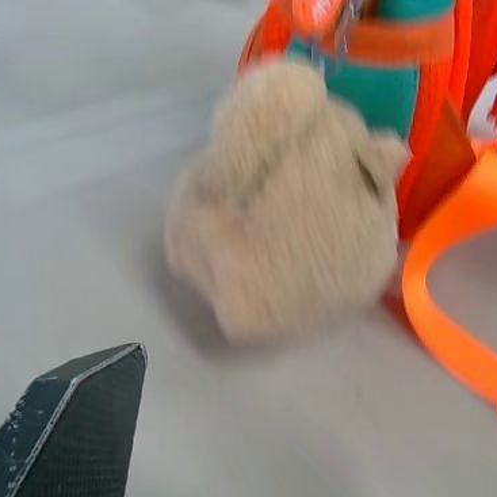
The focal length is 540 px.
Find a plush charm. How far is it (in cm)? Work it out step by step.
Pixel: (281, 230)
Endpoints: (227, 336), (351, 109)
Apparent span = √((351 − 227)² + (336 − 109)²) = 259 px
Real span ≈ 7.8 cm
Depth = focal length × real span / apparent span = 540 × 7.8 / 259 = 16.3 cm
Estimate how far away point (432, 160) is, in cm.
20.4
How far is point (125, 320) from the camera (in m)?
0.18
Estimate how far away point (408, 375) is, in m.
0.20
